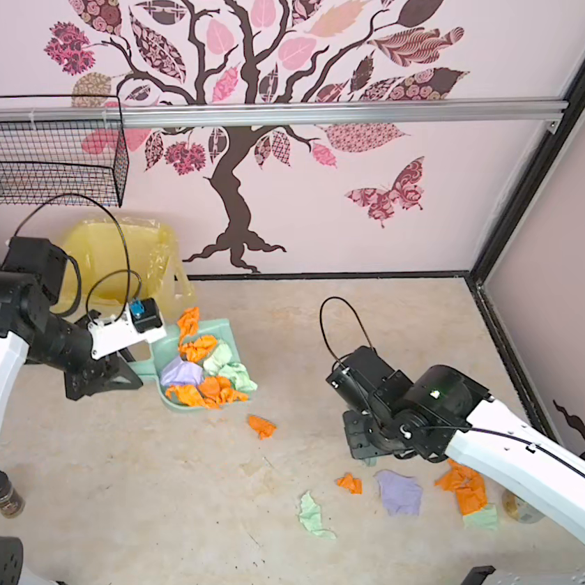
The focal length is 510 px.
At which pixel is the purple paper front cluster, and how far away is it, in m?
(401, 495), 0.892 m
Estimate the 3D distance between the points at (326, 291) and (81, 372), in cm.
74.9
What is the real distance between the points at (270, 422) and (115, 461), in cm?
30.2
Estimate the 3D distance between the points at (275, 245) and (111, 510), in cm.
69.5
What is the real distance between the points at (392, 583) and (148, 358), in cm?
53.7
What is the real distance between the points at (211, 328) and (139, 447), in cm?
33.6
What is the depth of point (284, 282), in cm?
122.7
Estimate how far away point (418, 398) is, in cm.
51.8
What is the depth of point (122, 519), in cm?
88.0
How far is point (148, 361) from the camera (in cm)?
69.5
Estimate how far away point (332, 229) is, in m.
1.197
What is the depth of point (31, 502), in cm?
89.2
